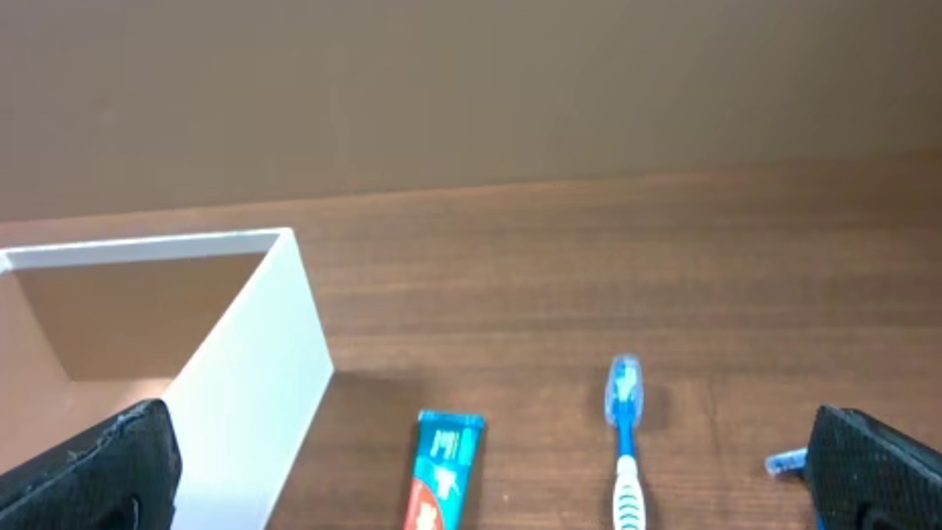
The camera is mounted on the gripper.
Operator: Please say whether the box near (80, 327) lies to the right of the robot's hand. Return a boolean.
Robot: False
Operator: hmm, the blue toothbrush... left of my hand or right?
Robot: Right
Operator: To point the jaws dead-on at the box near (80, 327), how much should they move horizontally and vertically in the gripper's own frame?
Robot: 26.4 centimetres to the left; 17.0 centimetres down
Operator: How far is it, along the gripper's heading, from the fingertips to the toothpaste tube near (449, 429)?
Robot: About 18.5 centimetres
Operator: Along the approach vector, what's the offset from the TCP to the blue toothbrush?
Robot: About 20.4 centimetres
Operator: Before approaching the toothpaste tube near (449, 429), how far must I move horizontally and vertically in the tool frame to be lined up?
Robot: 3.2 centimetres to the left; 18.0 centimetres down
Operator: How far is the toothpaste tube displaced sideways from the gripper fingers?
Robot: 3.2 centimetres to the left
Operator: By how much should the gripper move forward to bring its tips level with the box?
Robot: About 25.5 centimetres
